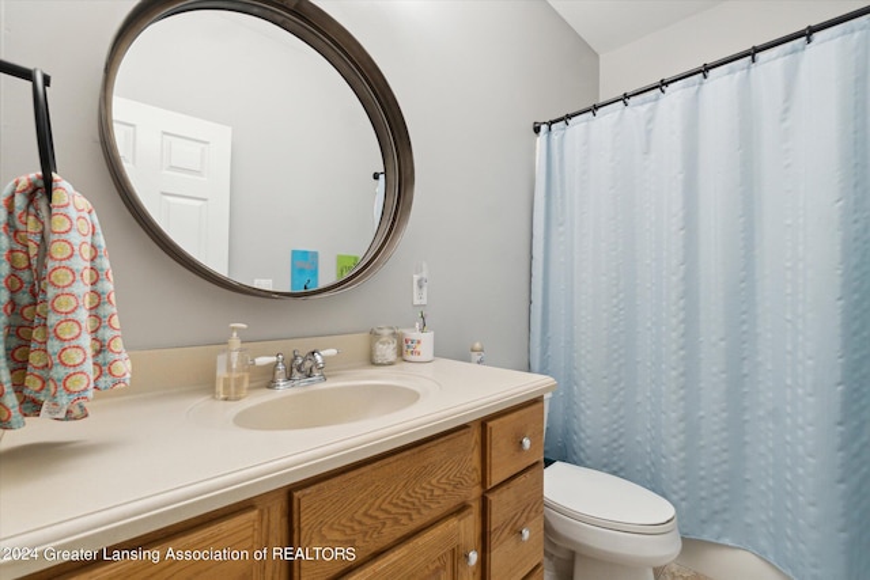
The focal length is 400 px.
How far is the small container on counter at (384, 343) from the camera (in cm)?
119.6
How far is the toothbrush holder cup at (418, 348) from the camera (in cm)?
124.4
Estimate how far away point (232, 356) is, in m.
0.861
